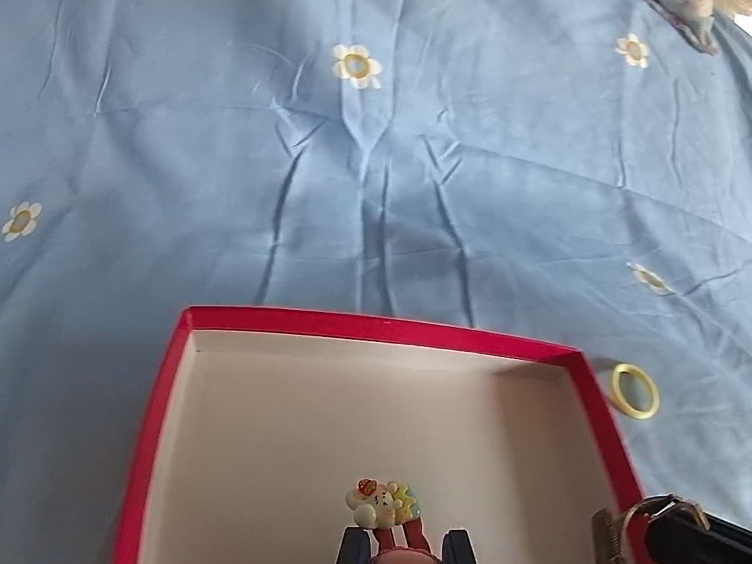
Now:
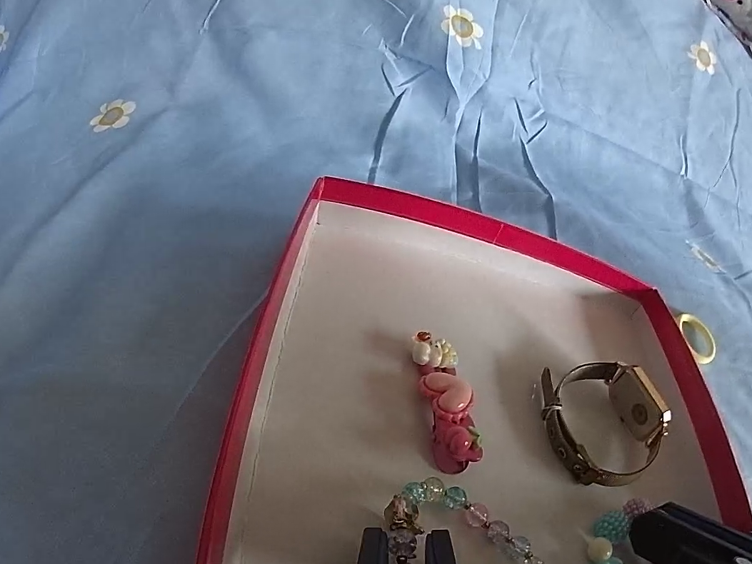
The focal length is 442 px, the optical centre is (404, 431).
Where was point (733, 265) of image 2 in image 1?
[683, 280]
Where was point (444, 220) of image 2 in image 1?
[325, 327]
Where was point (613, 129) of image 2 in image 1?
[537, 150]
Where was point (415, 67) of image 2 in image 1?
[312, 120]
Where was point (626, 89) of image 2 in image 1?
[549, 102]
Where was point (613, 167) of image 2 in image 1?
[540, 193]
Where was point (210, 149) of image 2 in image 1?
[109, 254]
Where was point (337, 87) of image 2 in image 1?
[231, 158]
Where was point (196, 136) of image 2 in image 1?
[97, 238]
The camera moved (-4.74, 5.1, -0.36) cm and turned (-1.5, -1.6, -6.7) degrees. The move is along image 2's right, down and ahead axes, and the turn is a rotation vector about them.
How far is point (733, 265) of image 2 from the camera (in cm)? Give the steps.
Same point in image 1: (683, 280)
Lens distortion: too large to triangulate
Depth by eye ≈ 35.4 cm
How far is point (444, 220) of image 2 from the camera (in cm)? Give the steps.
Same point in image 1: (325, 327)
Lens distortion: too large to triangulate
Depth by eye ≈ 20.5 cm
